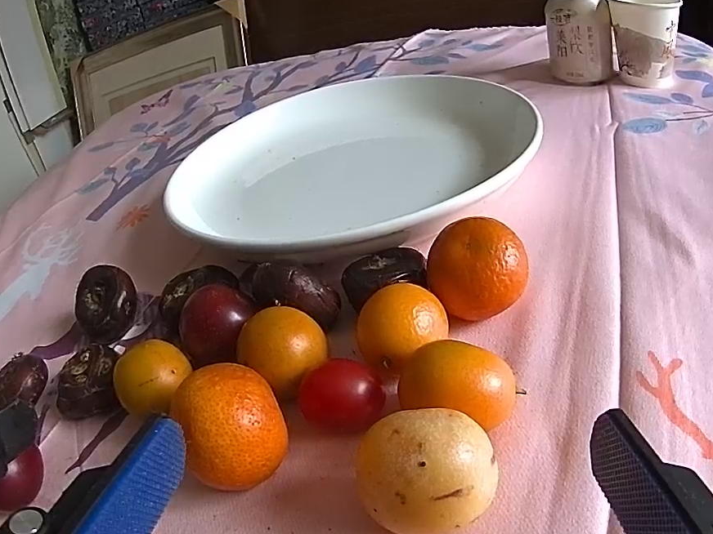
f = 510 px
The cherry tomato near column 338, row 397 is approximately 3.2 cm in width.
Of the cherry tomato near column 338, row 397 and the paper cup, the one with the larger depth is the paper cup.
Looking through the camera, the pale yellow fruit near column 425, row 467 is about 13.0 cm away.
